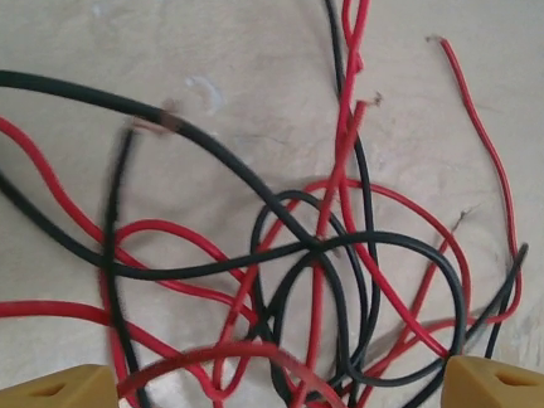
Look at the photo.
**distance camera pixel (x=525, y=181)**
283 mm

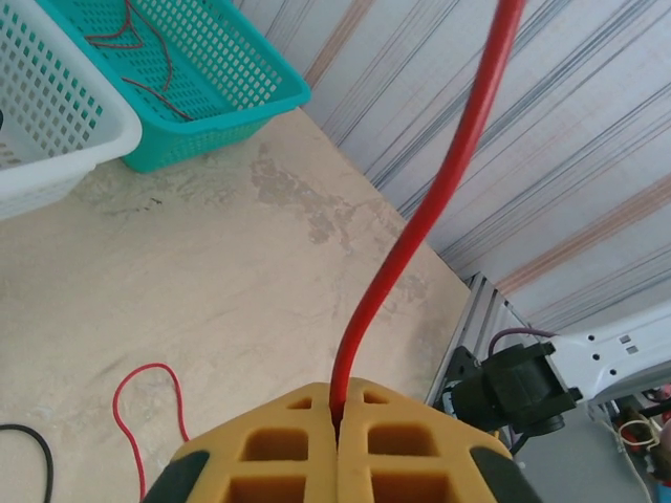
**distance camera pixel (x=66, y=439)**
276 mm

